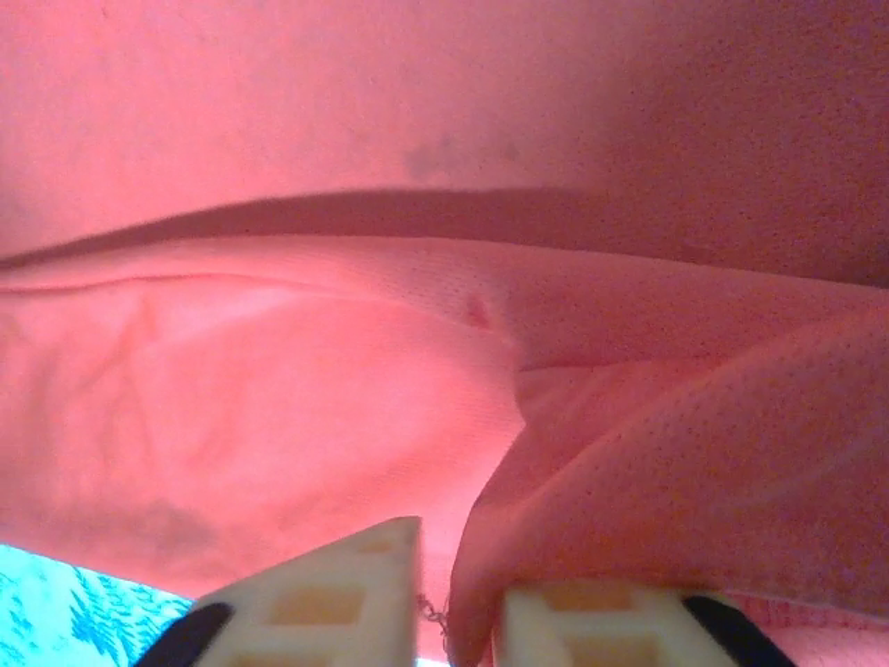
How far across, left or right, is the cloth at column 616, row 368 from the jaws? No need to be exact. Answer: 3 cm right
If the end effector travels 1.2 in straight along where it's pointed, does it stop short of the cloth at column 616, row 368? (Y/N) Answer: N
